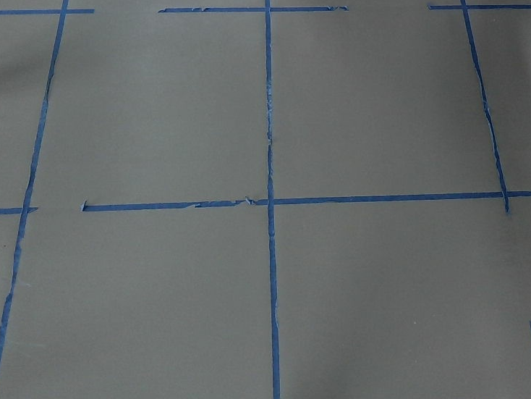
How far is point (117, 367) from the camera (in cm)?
72.4
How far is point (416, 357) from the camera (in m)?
0.750
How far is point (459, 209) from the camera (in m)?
0.844
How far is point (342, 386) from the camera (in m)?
0.727
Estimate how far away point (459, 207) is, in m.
0.846
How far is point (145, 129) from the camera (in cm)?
88.1
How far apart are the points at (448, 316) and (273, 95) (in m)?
0.476
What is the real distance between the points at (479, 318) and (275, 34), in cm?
61.6
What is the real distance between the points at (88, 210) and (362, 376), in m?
0.501
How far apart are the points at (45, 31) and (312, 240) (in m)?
0.646
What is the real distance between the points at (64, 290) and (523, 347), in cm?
70.4
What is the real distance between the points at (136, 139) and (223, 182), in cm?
17.5
